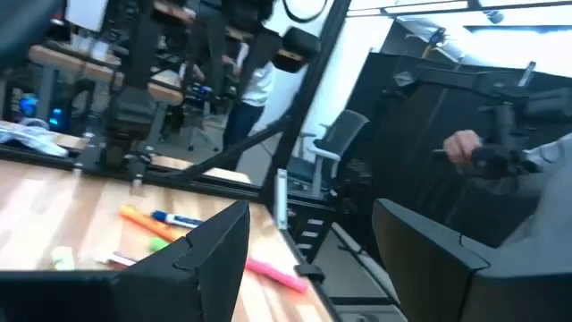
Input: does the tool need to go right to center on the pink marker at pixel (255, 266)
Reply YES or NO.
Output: NO
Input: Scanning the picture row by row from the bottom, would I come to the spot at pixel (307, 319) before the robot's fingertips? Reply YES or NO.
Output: YES
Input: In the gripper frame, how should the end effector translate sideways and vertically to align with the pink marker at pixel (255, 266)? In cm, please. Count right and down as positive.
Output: -6.7, 27.6
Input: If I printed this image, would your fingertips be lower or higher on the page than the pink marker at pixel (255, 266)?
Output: higher
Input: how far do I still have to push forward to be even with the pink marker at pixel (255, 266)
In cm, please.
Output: 30.4
